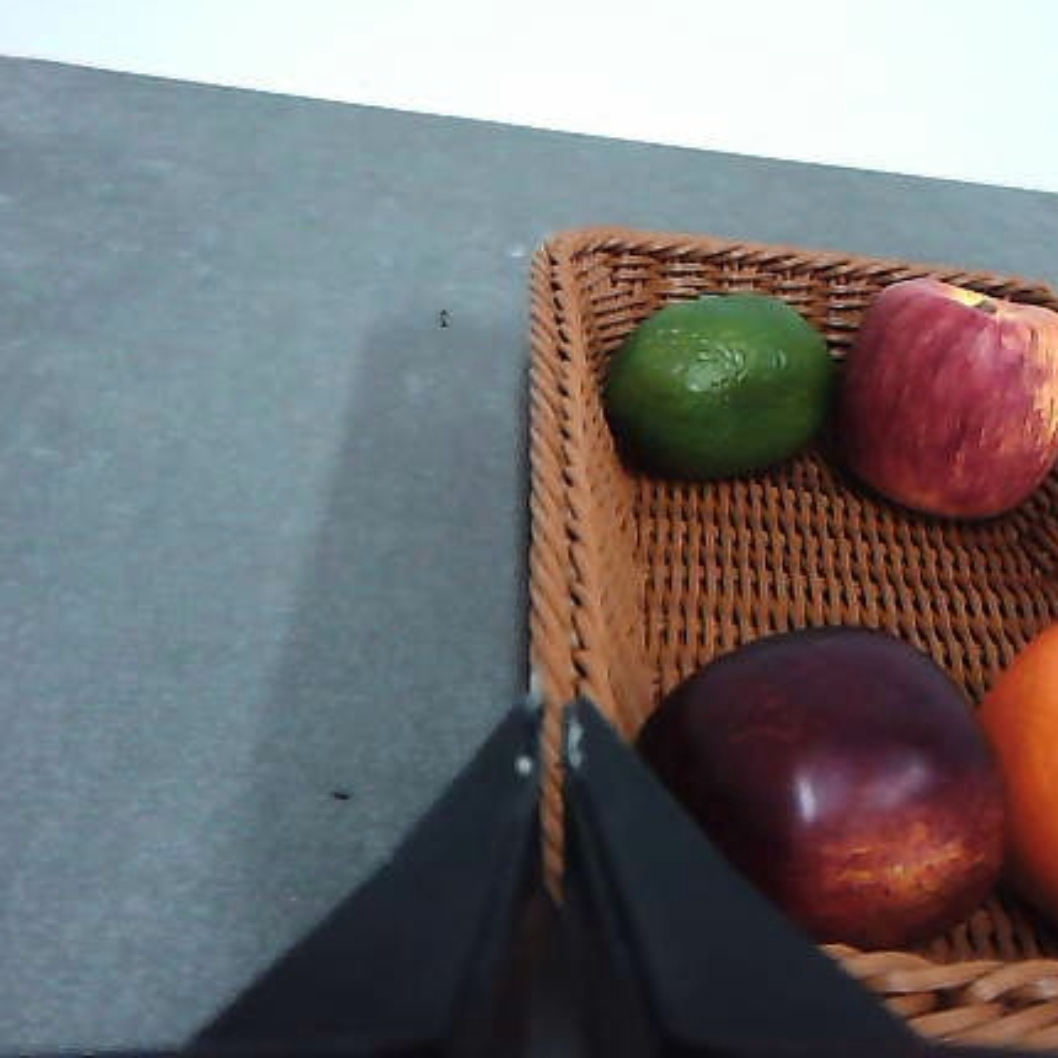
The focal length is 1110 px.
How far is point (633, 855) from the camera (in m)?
0.091
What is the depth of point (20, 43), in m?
0.706
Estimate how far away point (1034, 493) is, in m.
0.366
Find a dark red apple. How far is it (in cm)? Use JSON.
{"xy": [823, 751], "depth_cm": 19.5}
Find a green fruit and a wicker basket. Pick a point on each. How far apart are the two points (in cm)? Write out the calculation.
Green fruit: pixel (719, 382), depth ≈ 33.4 cm
Wicker basket: pixel (655, 572), depth ≈ 32.3 cm
Offset across the image ≈ 5.9 cm
Depth offset = 33.4 - 32.3 = 1.1 cm
Straight-line distance = √(offset across the image² + depth offset²) = √(5.9² + 1.1²) = 6.0 cm
